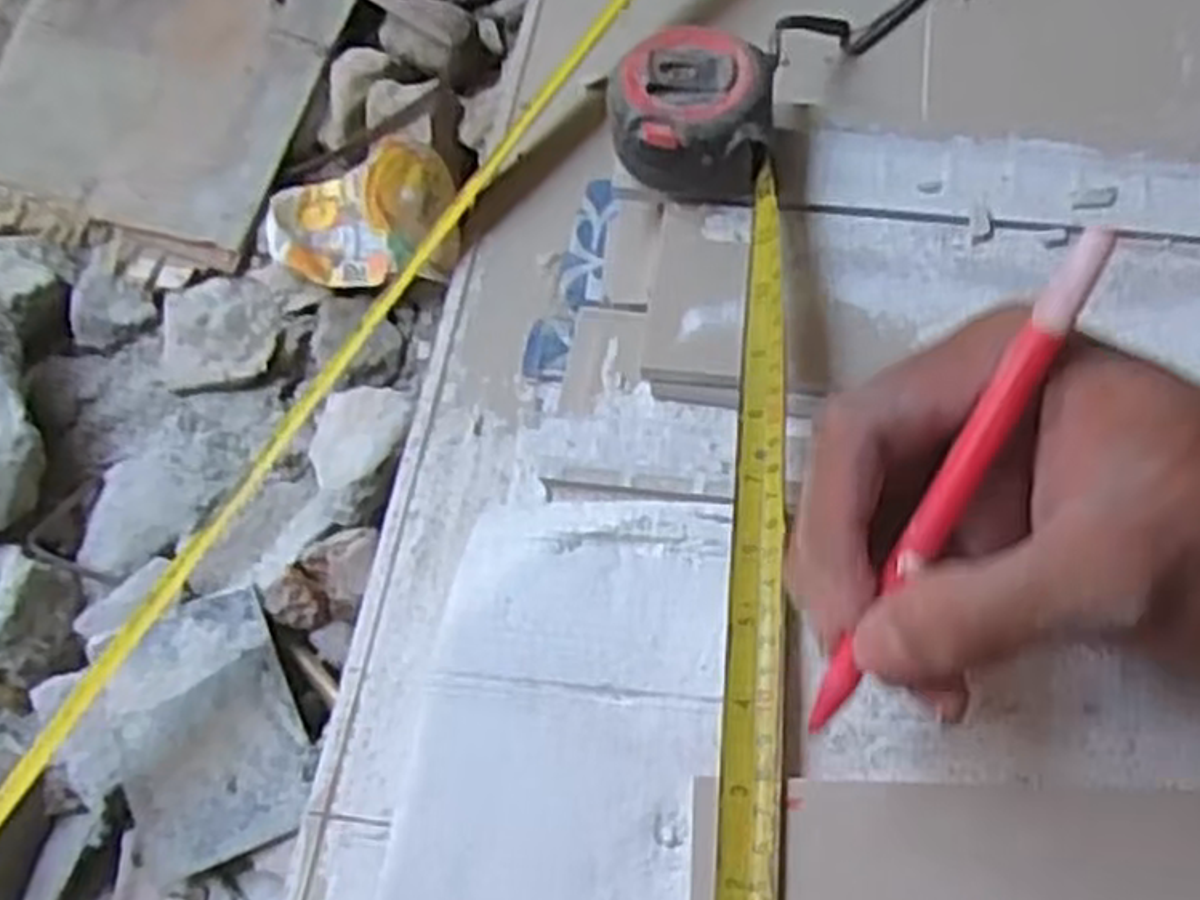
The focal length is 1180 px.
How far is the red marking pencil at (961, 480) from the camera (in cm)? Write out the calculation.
Opposite edges: (1105, 231), (811, 732)
Physical size across the line of sight ≈ 13.5 cm
Apparent size = √((1105 - 811)² + (732 - 231)²) = 581 px
Depth = focal length · physical size / apparent size = 1180 · 13.5 / 581 = 27.4 cm
